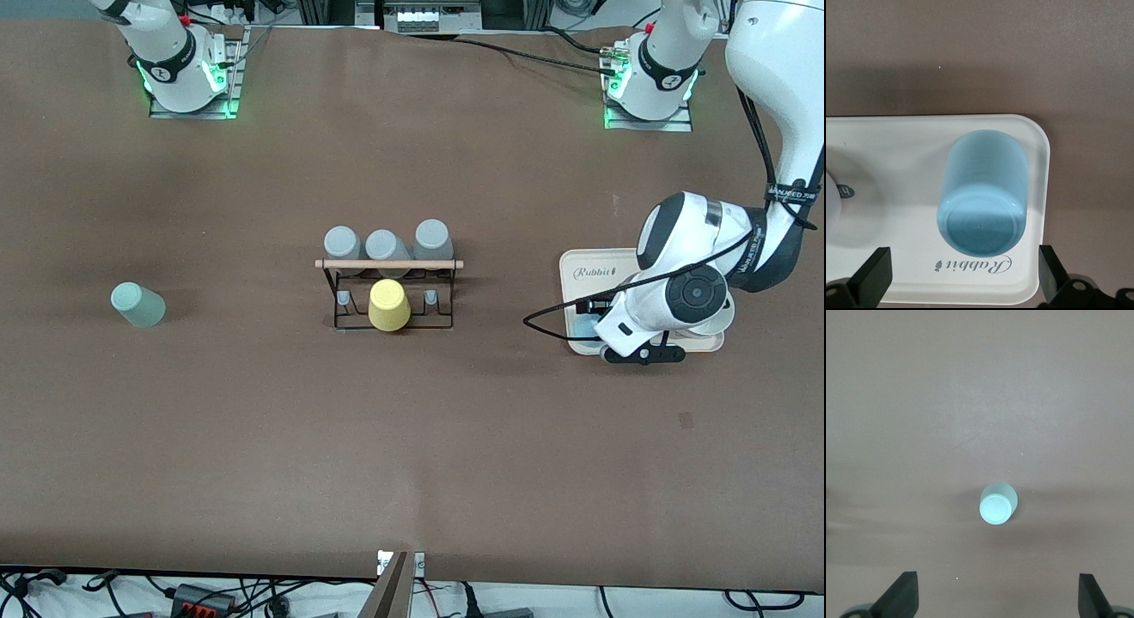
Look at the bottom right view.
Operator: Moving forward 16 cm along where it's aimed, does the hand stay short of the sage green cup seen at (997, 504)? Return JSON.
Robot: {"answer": true}
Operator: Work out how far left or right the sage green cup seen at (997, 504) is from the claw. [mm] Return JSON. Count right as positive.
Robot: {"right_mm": -25}
